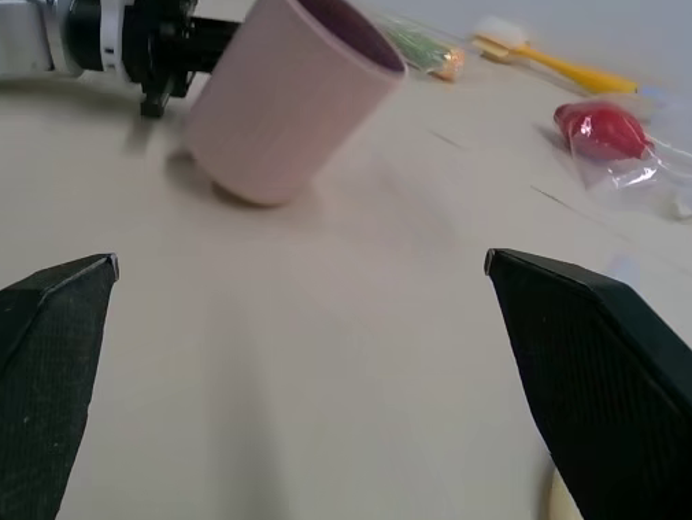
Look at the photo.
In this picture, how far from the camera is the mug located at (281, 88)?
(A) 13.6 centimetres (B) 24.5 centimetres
(B)

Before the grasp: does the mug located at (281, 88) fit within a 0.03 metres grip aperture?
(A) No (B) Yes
(A)

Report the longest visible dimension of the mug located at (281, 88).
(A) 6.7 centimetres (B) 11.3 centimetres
(B)

